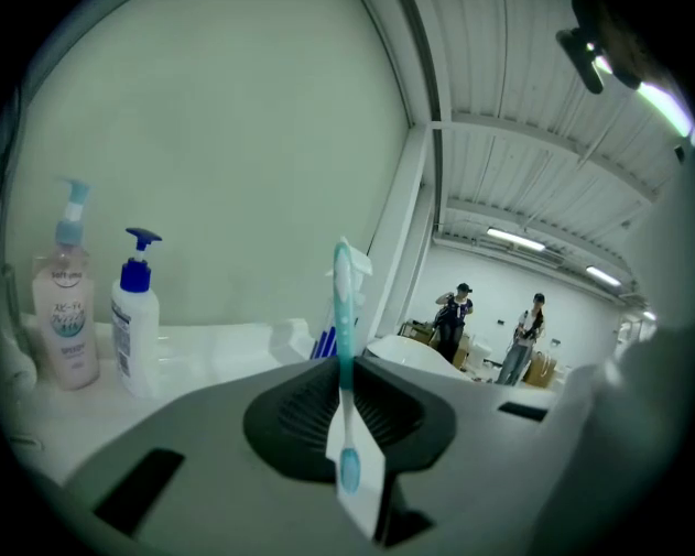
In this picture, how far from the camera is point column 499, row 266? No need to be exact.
Estimated at 127 inches.
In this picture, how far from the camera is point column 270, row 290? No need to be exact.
Estimated at 23 inches.
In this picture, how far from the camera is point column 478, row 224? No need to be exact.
Estimated at 112 inches.
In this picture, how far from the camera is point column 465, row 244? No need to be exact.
Estimated at 136 inches.
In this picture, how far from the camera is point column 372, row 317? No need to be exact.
Estimated at 46 inches.
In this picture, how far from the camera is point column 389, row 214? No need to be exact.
Estimated at 48 inches.
